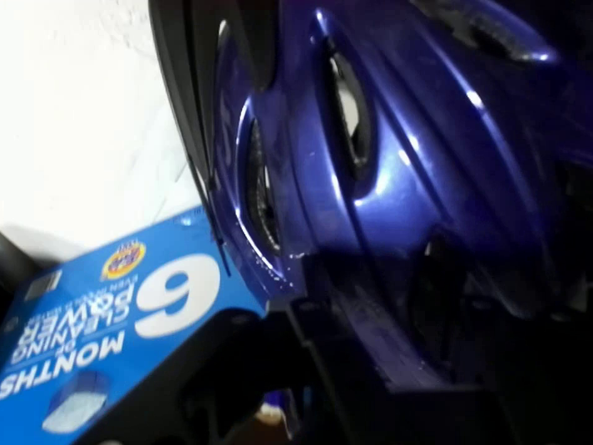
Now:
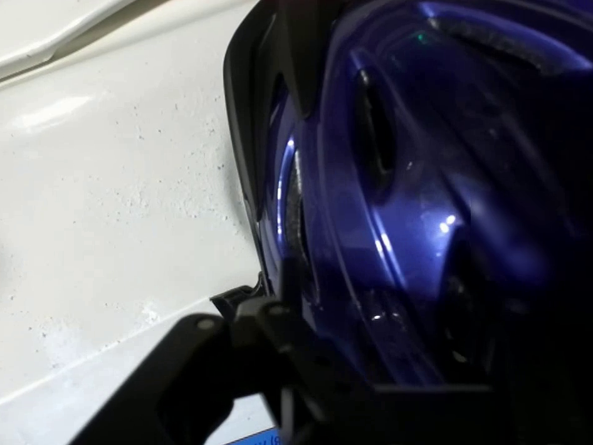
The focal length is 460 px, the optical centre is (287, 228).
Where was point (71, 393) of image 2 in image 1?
[47, 178]
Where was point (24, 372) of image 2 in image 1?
[11, 163]
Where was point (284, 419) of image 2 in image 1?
on the gripper
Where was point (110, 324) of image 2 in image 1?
[61, 125]
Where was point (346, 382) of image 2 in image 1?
on the gripper
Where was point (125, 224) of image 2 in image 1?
[52, 44]
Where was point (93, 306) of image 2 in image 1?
[46, 111]
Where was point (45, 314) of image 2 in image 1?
[14, 118]
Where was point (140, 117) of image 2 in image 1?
out of view
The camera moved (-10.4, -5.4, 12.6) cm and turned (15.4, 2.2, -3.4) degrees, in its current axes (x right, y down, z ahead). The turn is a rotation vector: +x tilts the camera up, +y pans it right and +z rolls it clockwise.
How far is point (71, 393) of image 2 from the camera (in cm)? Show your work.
In image 1: (47, 178)
Lens distortion: small
With the camera's turn undone = (47, 178) rotated by (-15.4, -2.2, 3.4) degrees = (23, 288)
Disparity in y = 288 − 393 = -105 px
Pixels from centre = 288 − 228 = 60 px
Depth = (focal length × move down − pixels from centre × move ahead) / disparity = (460 × (-5.4) − 60 × 12.6) / (-105) = (-2484 − 756) / (-105) = -3240 / (-105) = 30.9 cm
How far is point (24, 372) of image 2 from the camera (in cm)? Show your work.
In image 1: (11, 163)
Lens distortion: small
With the camera's turn undone = (11, 163) rotated by (-15.4, -2.2, 3.4) degrees = (-11, 270)
Disparity in y = 270 − 372 = -102 px
Pixels from centre = 270 − 228 = 42 px
Depth = (focal length × move down − pixels from centre × move ahead) / disparity = (460 × (-5.4) − 42 × 12.6) / (-102) = (-2484 − 529.2) / (-102) = -3013.2 / (-102) = 29.5 cm
